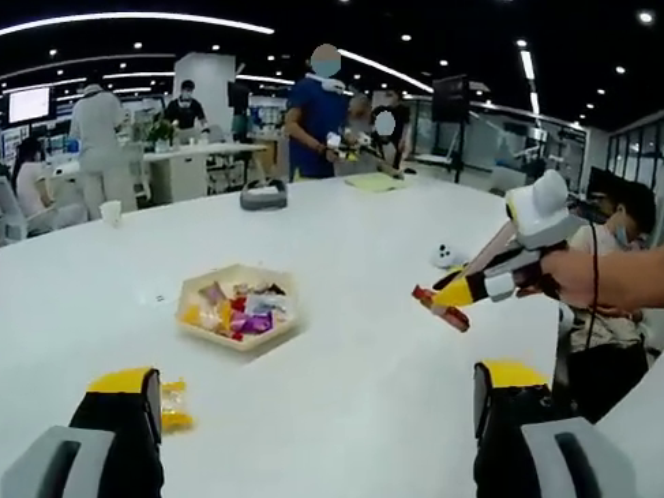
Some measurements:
Relative to the spot at pixel (438, 296), how far back does the spot at pixel (259, 116) sit (inches)? Answer in JSON.
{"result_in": 193.6}
Can you tell me which is farther away, the spot at pixel (348, 186) or the spot at pixel (154, 232)? Answer in JSON.
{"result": "spot at pixel (348, 186)"}
depth from camera for the spot at pixel (248, 450)
[inches] Answer in JSON.
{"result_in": 9.3}
The spot at pixel (364, 392) and the spot at pixel (93, 403): which one is nearer to the camera? Answer in JSON.
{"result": "spot at pixel (93, 403)"}
What's the 3D distance the spot at pixel (259, 116) to the spot at pixel (248, 450) (inches)? Answer in JSON.
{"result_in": 232.2}
